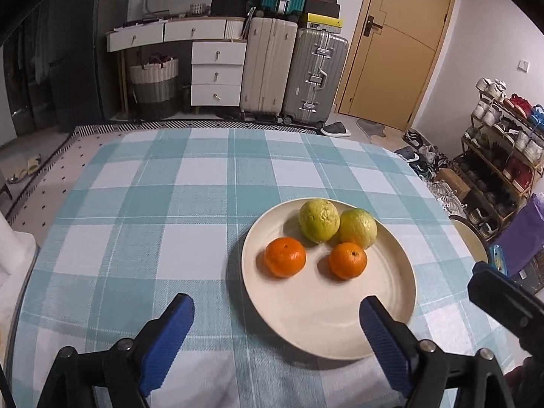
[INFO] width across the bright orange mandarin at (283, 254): 4.3 centimetres
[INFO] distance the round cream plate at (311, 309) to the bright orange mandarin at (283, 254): 6.3 centimetres
